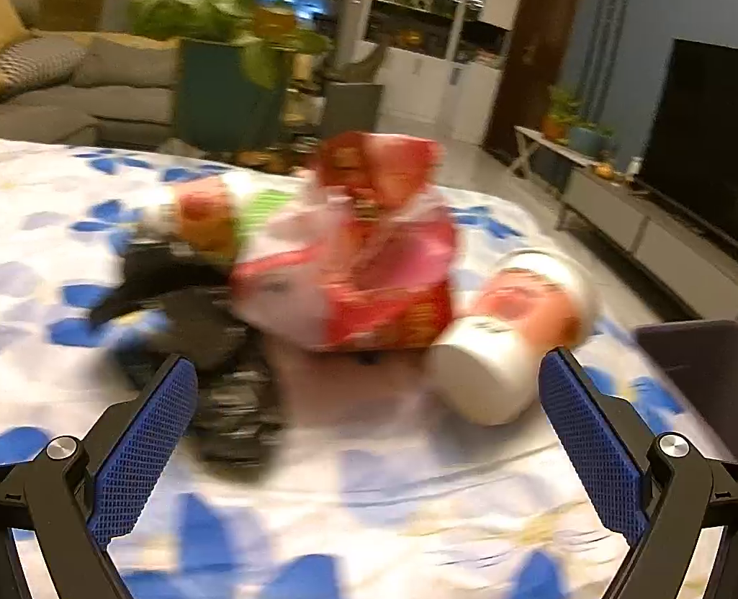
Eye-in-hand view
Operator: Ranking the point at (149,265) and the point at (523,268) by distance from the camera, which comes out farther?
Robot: point at (523,268)
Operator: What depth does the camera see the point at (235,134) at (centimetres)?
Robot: 53
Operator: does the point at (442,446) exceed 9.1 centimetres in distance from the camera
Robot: yep
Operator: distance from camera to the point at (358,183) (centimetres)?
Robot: 24
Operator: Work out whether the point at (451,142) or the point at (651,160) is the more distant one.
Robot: point at (451,142)
